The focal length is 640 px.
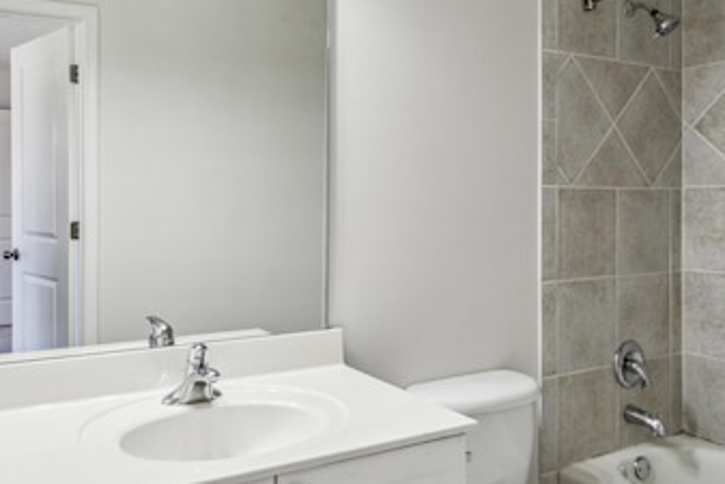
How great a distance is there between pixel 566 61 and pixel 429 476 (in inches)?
58.3

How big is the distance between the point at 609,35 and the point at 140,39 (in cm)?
163

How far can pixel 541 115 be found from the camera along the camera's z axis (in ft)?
6.93

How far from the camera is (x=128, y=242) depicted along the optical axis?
146 centimetres

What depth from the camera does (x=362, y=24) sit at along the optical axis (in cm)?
173

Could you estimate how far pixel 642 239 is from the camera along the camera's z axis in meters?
2.43

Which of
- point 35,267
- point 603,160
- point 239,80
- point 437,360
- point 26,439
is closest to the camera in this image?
point 26,439

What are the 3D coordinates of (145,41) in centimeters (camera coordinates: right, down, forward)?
(-52, -48, 145)

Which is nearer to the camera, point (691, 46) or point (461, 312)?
point (461, 312)

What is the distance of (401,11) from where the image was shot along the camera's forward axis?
1.80 meters

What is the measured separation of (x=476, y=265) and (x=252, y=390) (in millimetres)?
832

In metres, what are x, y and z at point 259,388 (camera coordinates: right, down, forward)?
(-0.24, 0.33, 1.49)

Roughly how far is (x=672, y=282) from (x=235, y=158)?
1.80m

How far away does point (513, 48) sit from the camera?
2.04m

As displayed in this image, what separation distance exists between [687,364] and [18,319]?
92.5 inches

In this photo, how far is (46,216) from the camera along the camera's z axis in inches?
53.4

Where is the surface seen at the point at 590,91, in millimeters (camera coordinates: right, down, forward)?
(766, -520, 2240)

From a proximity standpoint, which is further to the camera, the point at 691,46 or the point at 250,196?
the point at 691,46

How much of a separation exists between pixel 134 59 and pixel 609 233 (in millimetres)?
1689

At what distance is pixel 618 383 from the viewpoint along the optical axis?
2355 millimetres

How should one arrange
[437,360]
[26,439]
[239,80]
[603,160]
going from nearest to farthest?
[26,439] < [239,80] < [437,360] < [603,160]

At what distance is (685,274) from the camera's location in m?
2.58

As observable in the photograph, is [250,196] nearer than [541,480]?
Yes
